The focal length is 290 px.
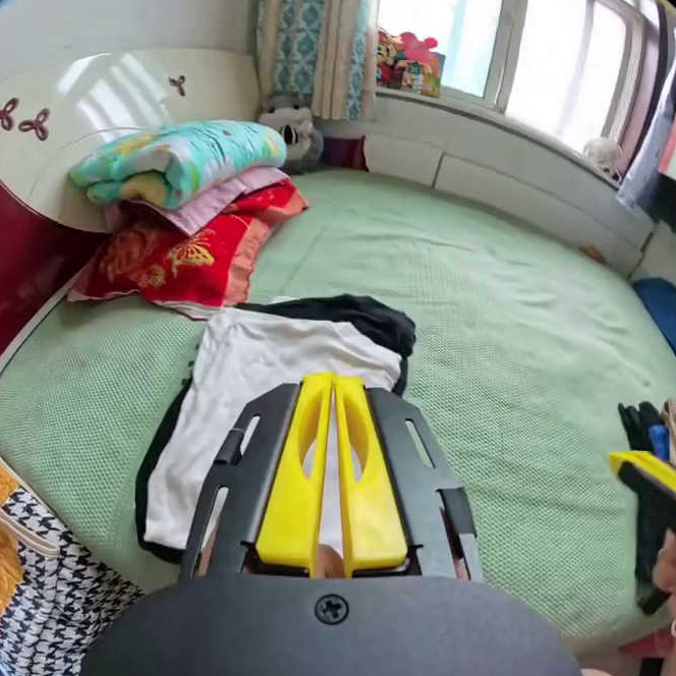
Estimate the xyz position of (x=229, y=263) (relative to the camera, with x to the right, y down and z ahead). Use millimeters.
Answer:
(-201, -146, 515)

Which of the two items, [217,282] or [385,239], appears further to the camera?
[385,239]

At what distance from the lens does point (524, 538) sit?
0.246 meters

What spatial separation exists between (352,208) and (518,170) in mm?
671

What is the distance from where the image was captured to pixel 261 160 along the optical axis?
590 millimetres

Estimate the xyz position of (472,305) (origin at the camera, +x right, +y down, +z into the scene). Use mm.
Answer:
(264, -71, 533)

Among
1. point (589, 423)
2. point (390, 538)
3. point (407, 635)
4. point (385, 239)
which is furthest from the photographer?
point (385, 239)

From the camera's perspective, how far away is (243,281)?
1.732ft

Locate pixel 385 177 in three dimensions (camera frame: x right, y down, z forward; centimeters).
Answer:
(17.6, -61.5, 101.0)

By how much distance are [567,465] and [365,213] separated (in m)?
0.740

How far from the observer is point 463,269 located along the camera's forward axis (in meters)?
0.624

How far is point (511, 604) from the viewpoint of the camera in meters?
0.036

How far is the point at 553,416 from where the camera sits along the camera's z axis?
1.215 ft

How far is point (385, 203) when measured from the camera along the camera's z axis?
2.732ft

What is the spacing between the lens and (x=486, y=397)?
1.276ft

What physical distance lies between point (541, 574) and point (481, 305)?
47.5 centimetres

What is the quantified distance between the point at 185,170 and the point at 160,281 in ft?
0.676

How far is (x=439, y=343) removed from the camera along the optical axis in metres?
0.456

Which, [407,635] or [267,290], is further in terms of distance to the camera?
[267,290]

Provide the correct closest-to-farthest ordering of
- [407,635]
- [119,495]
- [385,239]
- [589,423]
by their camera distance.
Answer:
[407,635]
[119,495]
[589,423]
[385,239]

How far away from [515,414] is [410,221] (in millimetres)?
586

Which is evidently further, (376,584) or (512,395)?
(512,395)

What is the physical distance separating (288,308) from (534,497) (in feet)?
1.397
